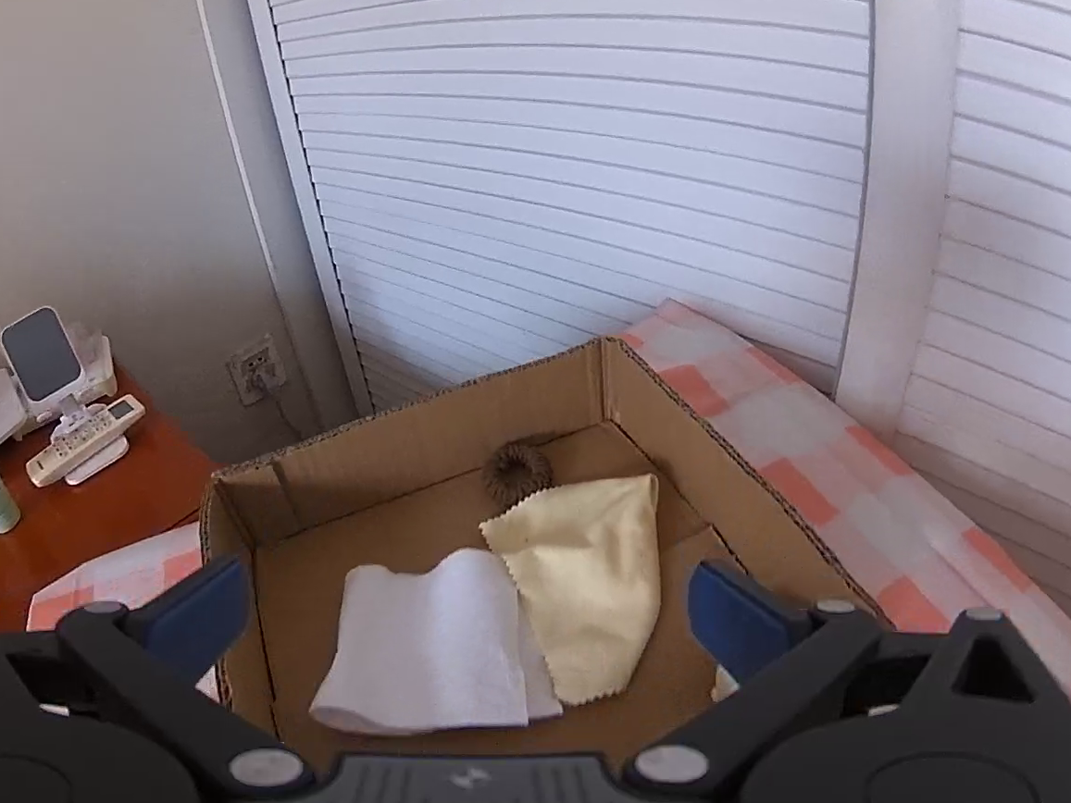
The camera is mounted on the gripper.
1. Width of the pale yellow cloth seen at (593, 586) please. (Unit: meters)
0.070m.
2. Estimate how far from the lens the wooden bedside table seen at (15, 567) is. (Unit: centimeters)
49.9cm.
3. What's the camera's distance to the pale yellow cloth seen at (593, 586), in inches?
12.5in.
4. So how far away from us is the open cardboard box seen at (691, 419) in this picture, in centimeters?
33.8cm.
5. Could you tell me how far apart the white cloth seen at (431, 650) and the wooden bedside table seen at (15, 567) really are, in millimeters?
431mm.
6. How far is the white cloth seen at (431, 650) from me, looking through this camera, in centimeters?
30.1cm.
